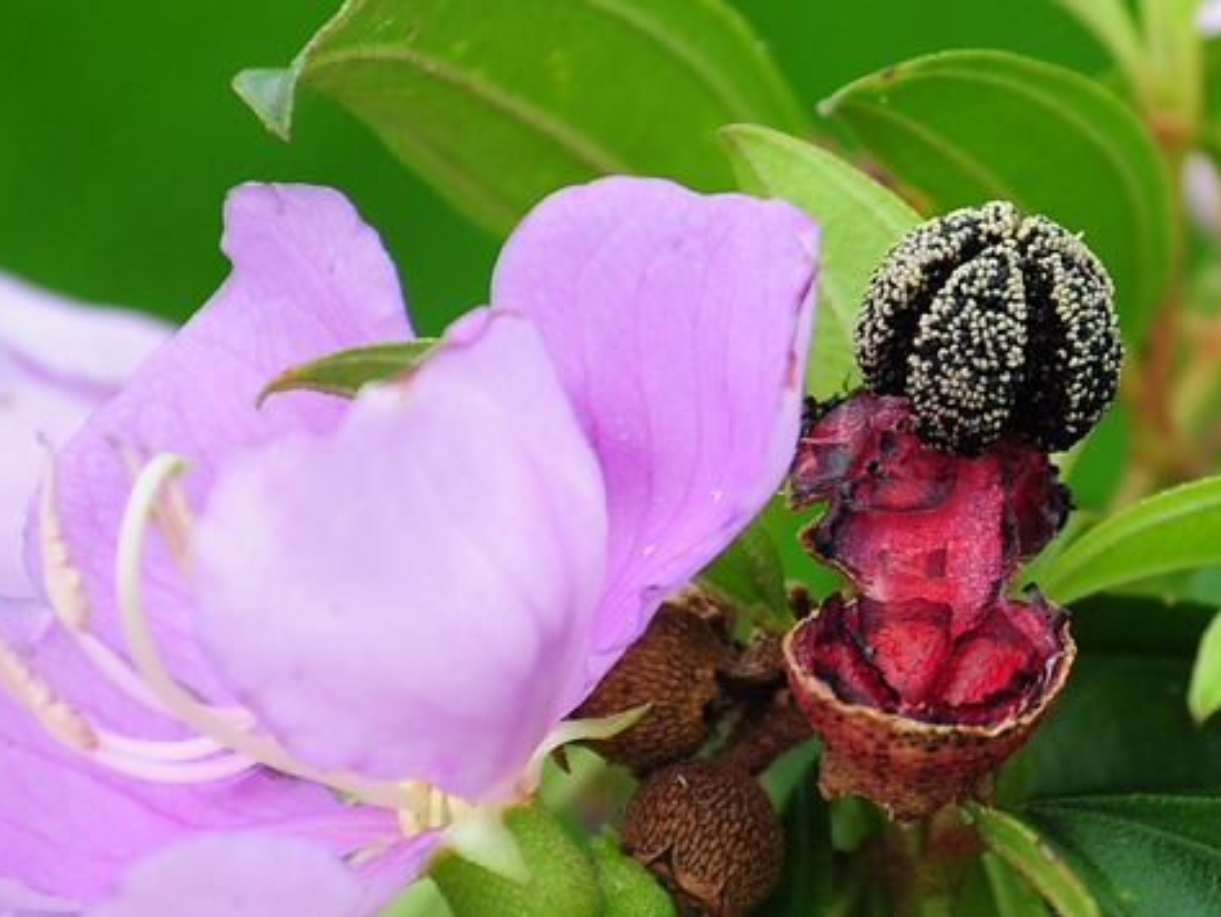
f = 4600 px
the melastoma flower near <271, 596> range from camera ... 186 mm
